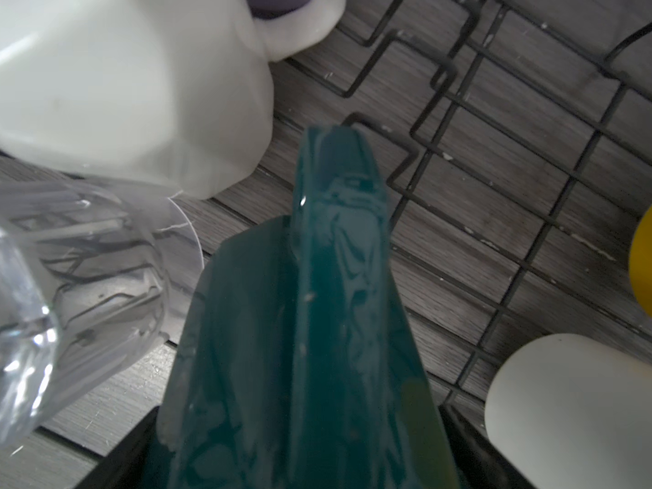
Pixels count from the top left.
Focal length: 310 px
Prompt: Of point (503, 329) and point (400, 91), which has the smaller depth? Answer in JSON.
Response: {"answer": "point (400, 91)"}

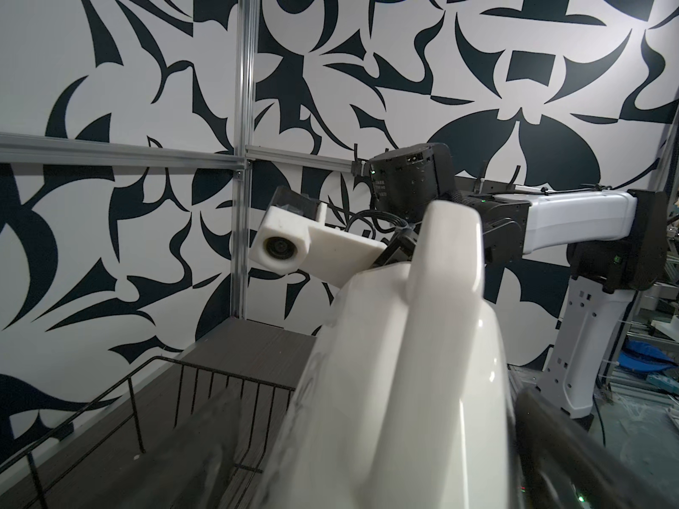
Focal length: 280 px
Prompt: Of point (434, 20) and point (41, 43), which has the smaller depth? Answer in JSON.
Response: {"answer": "point (41, 43)"}

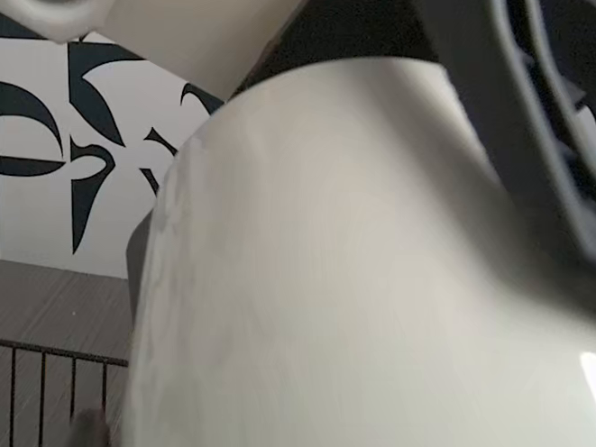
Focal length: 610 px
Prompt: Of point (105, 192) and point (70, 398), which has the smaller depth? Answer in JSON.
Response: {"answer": "point (70, 398)"}

